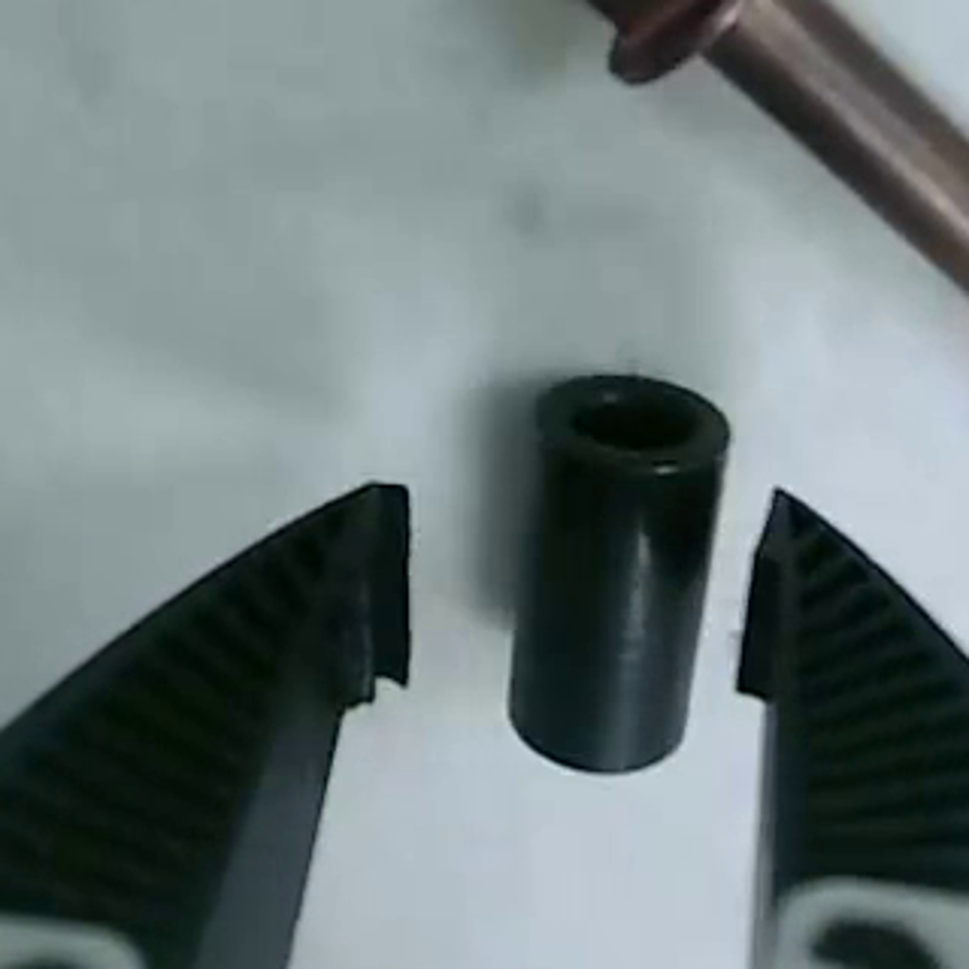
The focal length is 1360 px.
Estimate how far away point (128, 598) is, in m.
0.139
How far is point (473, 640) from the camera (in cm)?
14.1
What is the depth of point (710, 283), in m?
0.124
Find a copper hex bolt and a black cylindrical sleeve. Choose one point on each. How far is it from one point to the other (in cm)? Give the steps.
Copper hex bolt: at (897, 189), depth ≈ 11.1 cm
Black cylindrical sleeve: at (613, 567), depth ≈ 12.1 cm
Difference in the image plane ≈ 4.0 cm
Depth difference = 12.1 - 11.1 = 1.0 cm
Total distance = √(difference in the image plane² + depth difference²) = √(4.0² + 1.0²) = 4.1 cm
